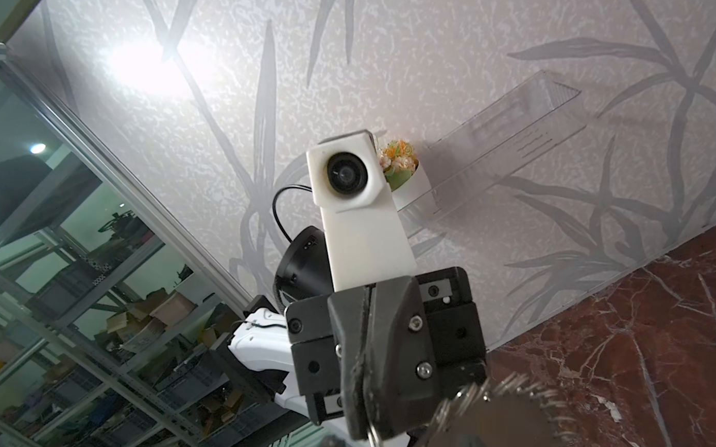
depth at point (390, 246): 7.2 inches.
point (232, 6)/point (581, 392) closer to camera: Point (581, 392).
distance camera to point (363, 17): 23.2 inches.
point (372, 24) observed depth: 23.3 inches.
point (482, 229) range from camera: 27.3 inches.
depth to point (542, 145): 20.1 inches.
